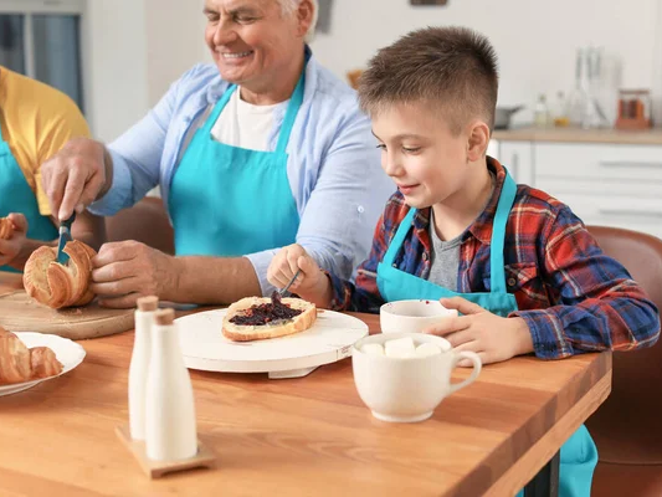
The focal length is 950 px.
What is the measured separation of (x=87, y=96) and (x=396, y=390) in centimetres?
382

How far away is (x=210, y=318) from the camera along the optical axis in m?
1.49

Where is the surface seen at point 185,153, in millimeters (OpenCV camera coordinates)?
(-326, -213, 2130)

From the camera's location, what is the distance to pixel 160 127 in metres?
2.21

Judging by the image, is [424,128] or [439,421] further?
[424,128]

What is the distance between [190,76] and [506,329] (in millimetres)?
1212

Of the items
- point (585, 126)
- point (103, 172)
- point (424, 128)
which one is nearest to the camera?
point (424, 128)

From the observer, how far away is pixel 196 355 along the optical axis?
1.28 metres

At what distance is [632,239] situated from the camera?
1.70 m

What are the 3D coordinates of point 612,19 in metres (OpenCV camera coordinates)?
(1.26, -1.03, 4.29)

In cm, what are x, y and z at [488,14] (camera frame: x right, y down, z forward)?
(74, -111, 451)

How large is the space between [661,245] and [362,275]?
1.72ft

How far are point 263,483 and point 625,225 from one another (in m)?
3.21

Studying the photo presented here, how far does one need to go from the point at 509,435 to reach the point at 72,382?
59cm

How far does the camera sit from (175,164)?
7.04 feet

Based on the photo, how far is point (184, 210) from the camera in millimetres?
2140

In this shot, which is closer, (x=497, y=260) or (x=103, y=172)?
(x=497, y=260)

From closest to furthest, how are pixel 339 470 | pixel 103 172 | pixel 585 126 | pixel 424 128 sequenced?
1. pixel 339 470
2. pixel 424 128
3. pixel 103 172
4. pixel 585 126

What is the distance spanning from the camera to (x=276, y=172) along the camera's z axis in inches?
80.3

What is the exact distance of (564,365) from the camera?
1303 millimetres

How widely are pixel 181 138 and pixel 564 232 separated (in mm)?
981

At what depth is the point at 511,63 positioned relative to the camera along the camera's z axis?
14.9 ft

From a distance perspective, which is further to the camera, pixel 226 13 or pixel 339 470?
pixel 226 13
